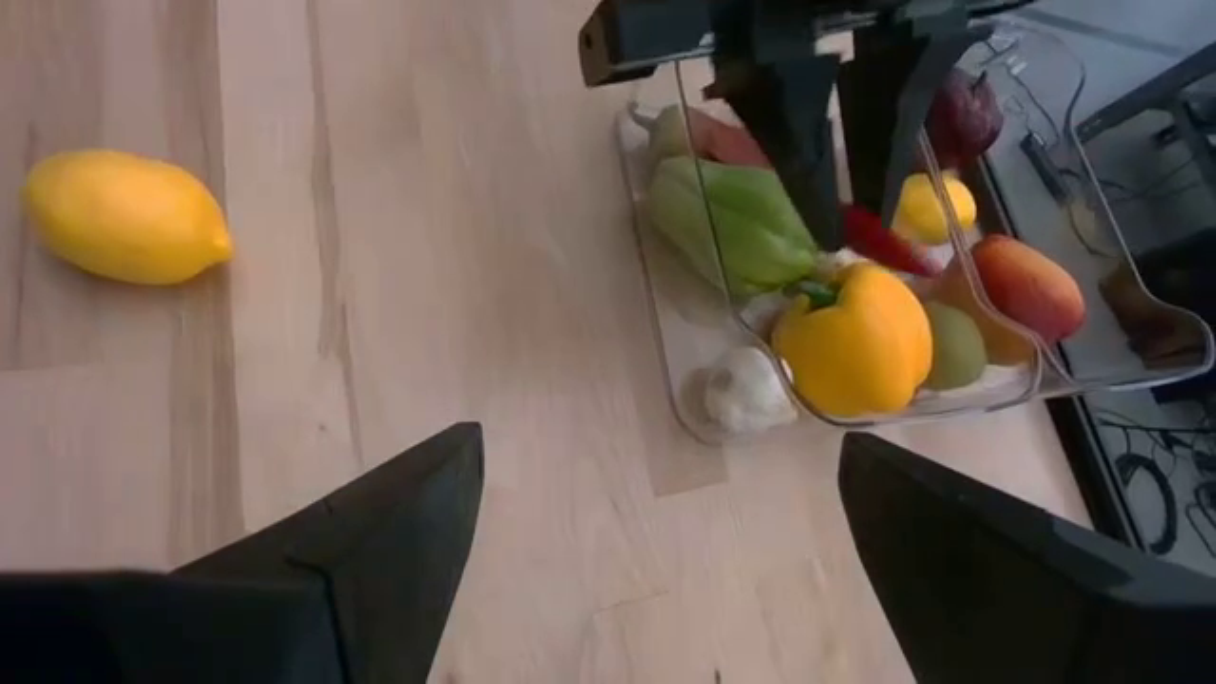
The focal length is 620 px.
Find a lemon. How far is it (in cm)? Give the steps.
Position in the image: (128, 217)
Opposite edges: (113, 278), (143, 159)
Apparent size = √((143 − 113)² + (278 − 159)²) = 123 px
True size ≈ 4.8 cm
Depth = focal length × true size ÷ apparent size = 620 × 4.8 ÷ 123 = 24.2 cm
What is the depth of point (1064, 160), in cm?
232.9
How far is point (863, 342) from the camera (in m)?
0.320
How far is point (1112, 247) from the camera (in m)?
2.262
